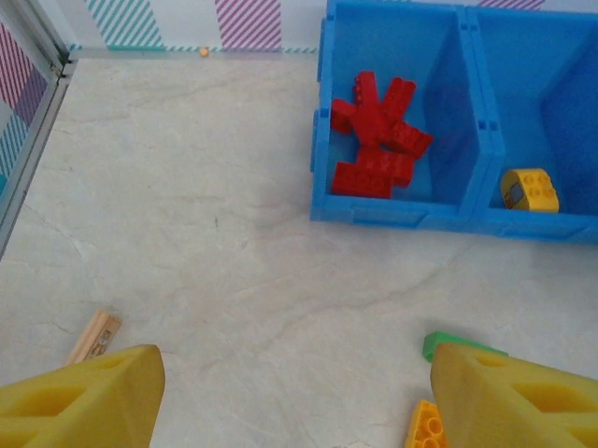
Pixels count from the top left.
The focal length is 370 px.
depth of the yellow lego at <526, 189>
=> 0.380m.
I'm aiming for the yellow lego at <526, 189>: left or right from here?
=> Right.
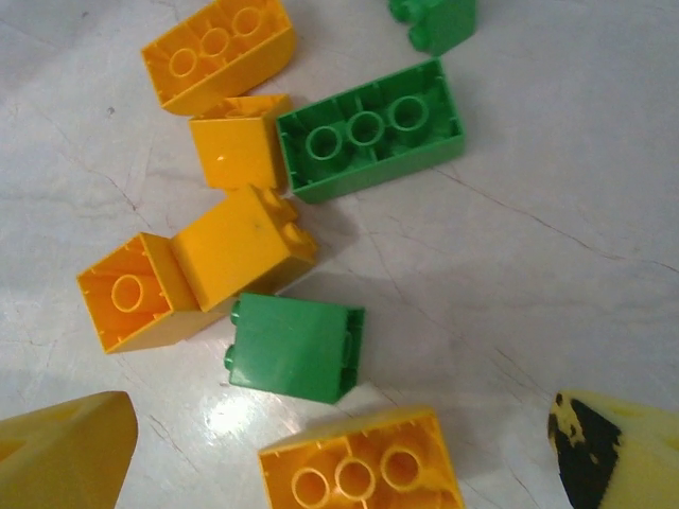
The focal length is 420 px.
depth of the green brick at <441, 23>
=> 0.151m.
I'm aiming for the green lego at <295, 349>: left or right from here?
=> Left.
